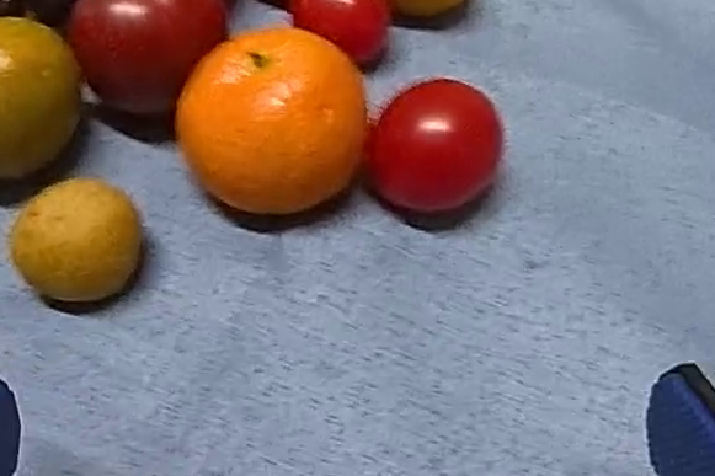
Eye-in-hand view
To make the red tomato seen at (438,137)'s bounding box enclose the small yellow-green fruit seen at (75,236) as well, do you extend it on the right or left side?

left

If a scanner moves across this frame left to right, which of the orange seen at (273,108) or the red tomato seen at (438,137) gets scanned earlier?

the orange

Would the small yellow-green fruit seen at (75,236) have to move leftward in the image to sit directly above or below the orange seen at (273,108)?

no

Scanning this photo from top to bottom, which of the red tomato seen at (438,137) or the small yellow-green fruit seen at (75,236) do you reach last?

the small yellow-green fruit

